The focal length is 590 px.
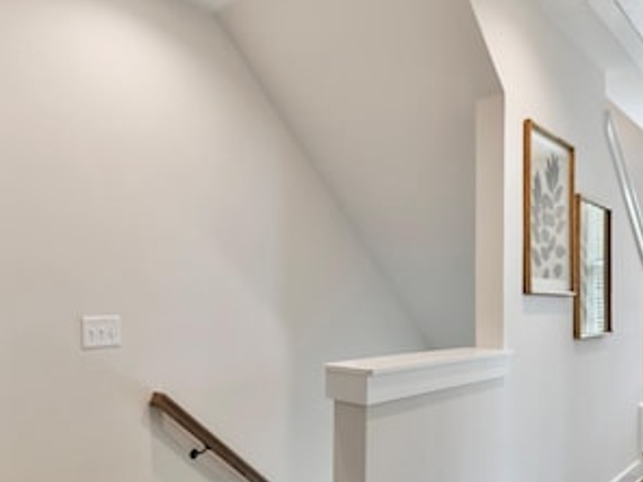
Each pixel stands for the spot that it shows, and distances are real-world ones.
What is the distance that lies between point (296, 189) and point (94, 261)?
122cm

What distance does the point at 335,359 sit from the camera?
3.21 meters

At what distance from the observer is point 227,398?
256cm

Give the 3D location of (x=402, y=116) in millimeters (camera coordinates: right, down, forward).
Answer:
(337, -531, 2778)

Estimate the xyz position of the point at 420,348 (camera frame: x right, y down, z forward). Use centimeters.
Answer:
(62, 72, 387)

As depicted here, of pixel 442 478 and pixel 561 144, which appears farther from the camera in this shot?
pixel 561 144

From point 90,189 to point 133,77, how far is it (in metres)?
0.51

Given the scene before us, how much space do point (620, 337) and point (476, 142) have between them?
1982 mm

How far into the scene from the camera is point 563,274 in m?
2.92

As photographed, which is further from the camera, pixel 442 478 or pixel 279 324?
pixel 279 324

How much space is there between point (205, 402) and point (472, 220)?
1534 millimetres

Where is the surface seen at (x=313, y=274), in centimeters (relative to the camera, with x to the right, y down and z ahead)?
(-6, 19, 310)

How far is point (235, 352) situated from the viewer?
2626mm

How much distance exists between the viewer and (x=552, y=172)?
286 cm

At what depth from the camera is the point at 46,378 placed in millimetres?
1920

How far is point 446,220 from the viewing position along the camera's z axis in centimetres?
305

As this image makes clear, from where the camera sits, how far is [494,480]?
7.37 ft

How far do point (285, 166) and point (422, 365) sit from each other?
1.50 meters

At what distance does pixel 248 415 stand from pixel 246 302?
532 millimetres

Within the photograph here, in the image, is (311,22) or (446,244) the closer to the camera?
(311,22)

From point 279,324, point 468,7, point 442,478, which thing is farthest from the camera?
point 279,324

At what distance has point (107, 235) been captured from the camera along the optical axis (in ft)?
7.12

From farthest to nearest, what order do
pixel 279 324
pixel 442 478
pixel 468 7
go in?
1. pixel 279 324
2. pixel 468 7
3. pixel 442 478
